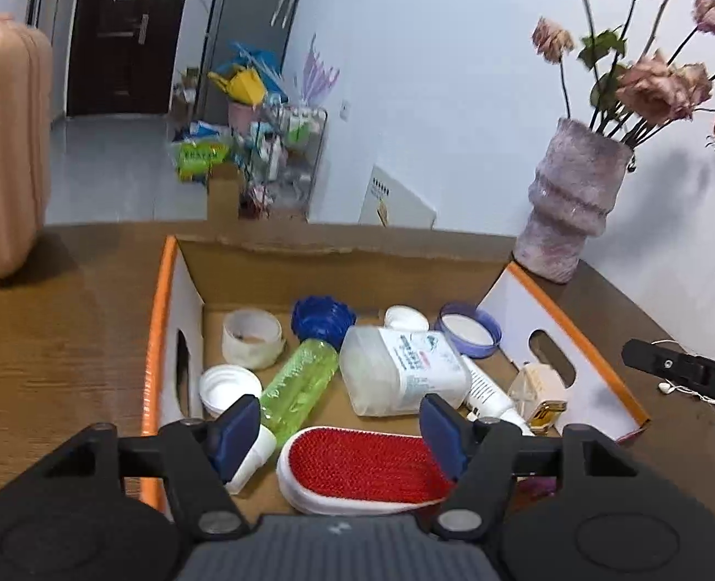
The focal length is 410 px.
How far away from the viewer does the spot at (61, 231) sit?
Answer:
roughly 38.1 cm
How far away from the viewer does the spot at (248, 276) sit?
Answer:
roughly 33.2 cm
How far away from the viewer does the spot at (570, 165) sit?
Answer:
roughly 50.8 cm
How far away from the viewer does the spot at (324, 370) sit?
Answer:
roughly 28.1 cm
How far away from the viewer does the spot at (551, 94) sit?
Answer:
roughly 80.2 cm
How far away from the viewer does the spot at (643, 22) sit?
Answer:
roughly 52.7 cm
